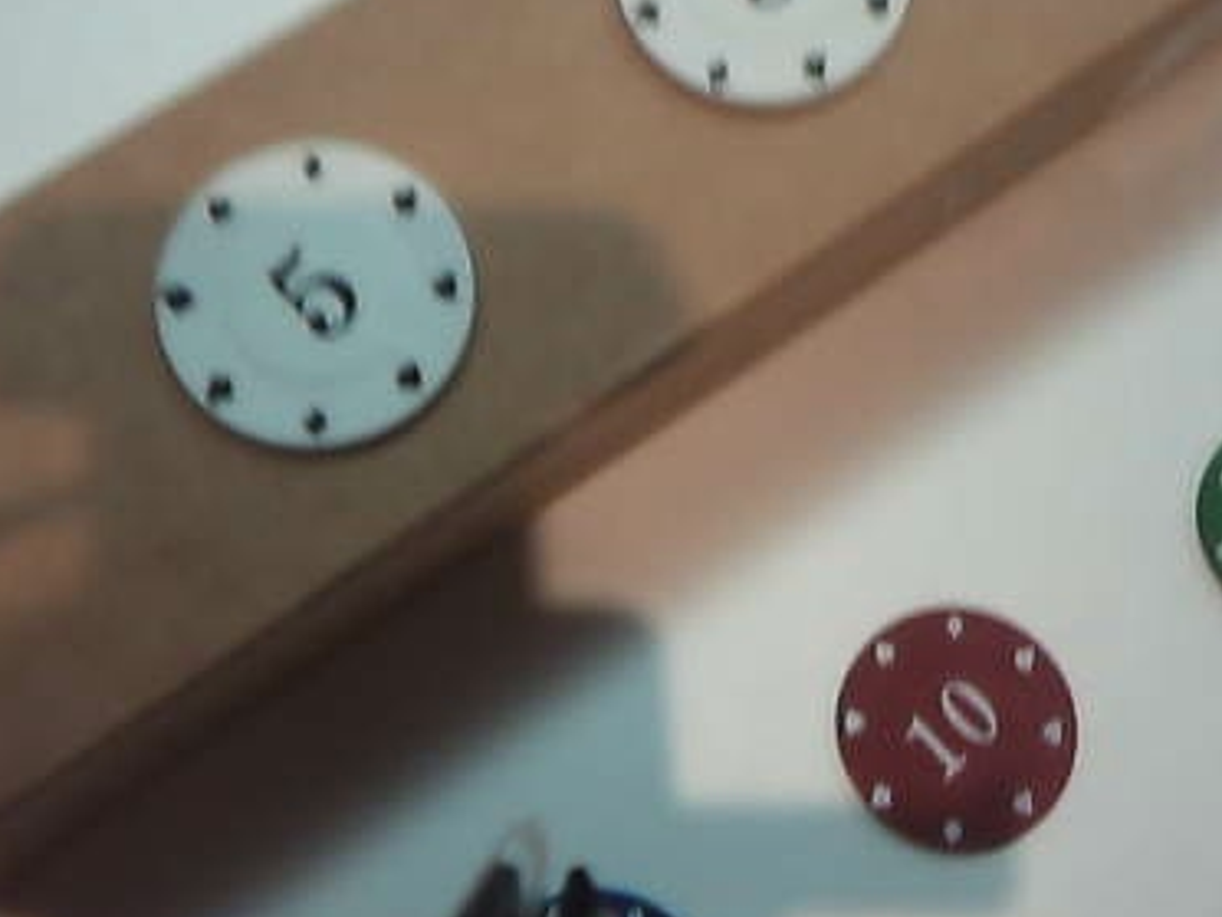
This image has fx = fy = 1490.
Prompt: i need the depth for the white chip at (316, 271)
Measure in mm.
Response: Roughly 183 millimeters.

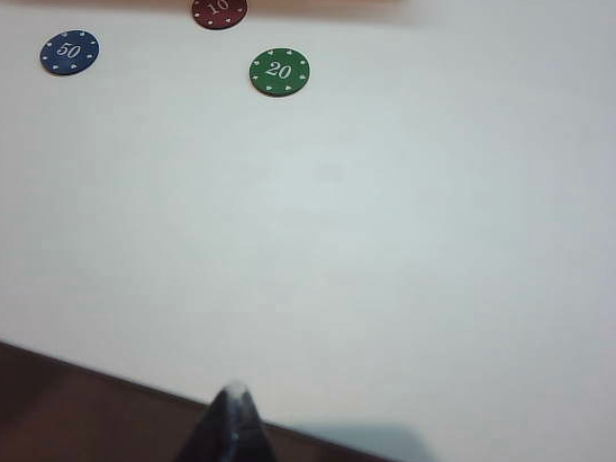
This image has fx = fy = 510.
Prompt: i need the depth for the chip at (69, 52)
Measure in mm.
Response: Roughly 344 millimeters.

